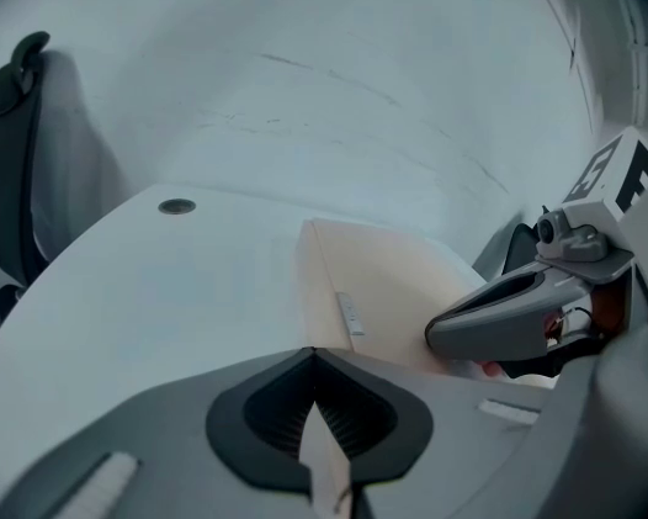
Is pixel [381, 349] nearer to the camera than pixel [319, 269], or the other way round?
pixel [381, 349]

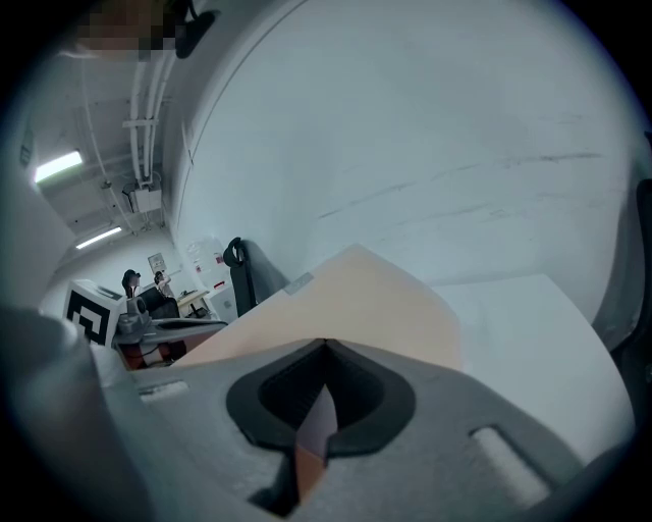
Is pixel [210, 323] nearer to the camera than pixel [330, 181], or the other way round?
pixel [210, 323]

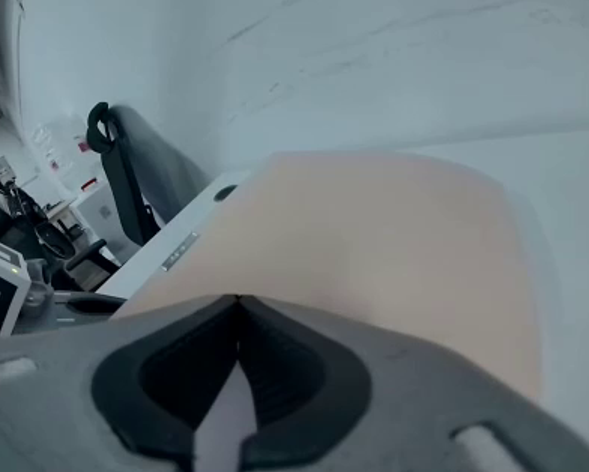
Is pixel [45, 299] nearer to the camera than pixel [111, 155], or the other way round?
pixel [45, 299]

